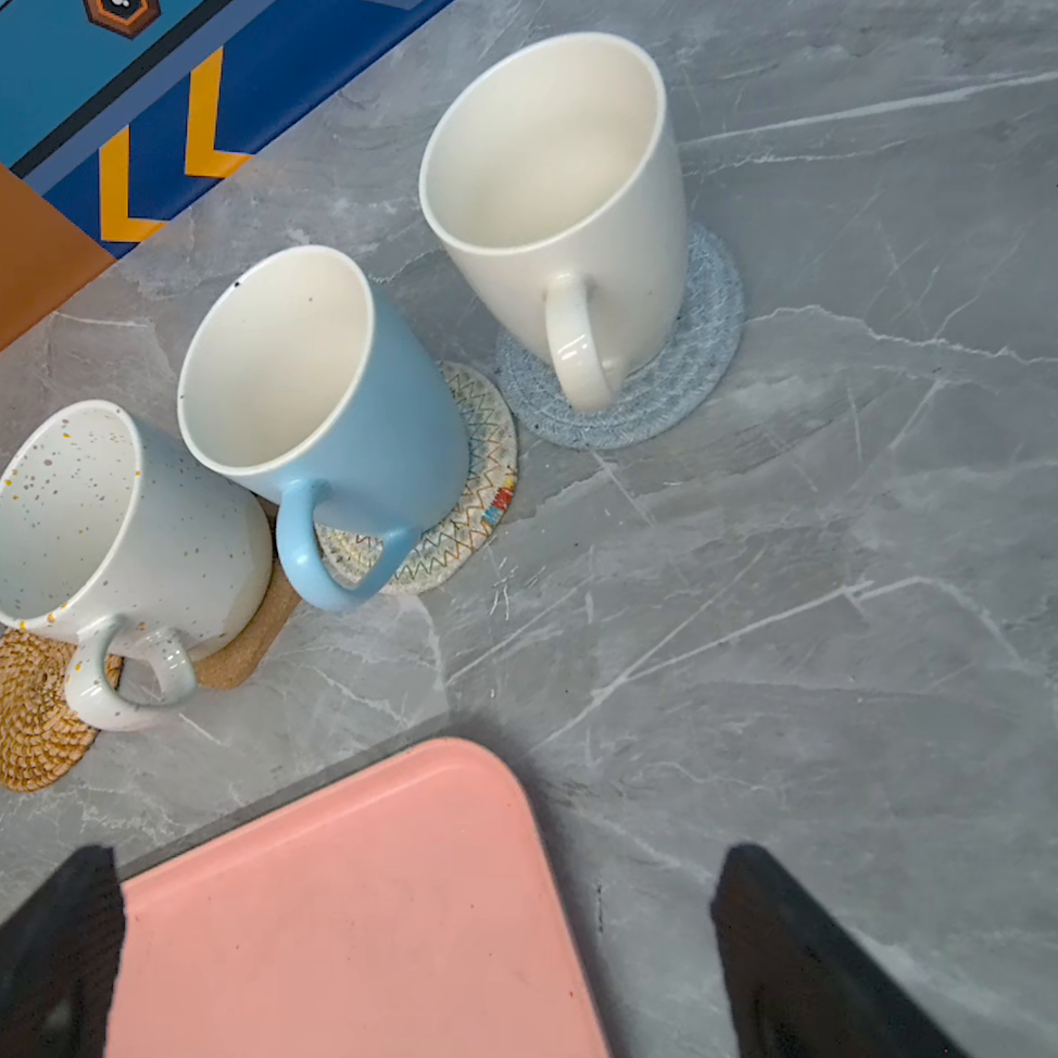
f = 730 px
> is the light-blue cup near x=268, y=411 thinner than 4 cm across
no
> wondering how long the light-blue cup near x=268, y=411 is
12 cm
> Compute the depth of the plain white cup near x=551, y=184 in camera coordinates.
28 cm
